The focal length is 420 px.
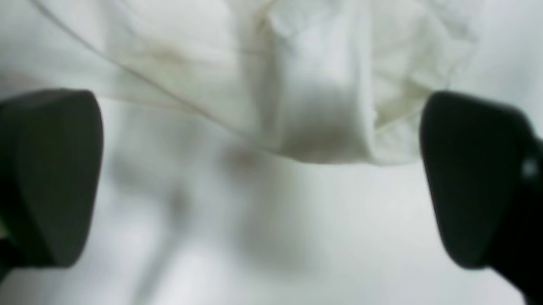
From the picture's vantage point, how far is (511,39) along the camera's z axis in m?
0.204

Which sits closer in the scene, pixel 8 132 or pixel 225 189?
pixel 8 132

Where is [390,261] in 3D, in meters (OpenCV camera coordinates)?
(0.054, 0.050, 0.195)

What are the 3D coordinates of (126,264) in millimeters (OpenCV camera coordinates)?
(-65, 50, 187)

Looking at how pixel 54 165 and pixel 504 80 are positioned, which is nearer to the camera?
pixel 54 165

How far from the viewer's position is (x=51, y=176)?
73 millimetres

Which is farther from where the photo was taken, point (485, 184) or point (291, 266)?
point (291, 266)

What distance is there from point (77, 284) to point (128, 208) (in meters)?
0.041

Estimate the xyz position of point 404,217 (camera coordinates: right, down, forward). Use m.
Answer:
(0.061, 0.029, 0.195)

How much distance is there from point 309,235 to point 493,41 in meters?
0.127

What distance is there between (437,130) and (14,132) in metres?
0.077

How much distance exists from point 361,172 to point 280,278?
0.199ft

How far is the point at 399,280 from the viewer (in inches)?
7.70

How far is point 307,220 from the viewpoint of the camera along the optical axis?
0.192 m

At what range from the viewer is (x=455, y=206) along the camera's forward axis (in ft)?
0.269

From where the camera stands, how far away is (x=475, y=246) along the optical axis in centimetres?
7.6

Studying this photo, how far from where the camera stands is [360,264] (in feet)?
0.636

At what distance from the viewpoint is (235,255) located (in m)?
0.190

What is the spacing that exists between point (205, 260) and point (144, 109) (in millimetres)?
73

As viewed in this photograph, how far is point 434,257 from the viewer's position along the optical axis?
19.7 cm
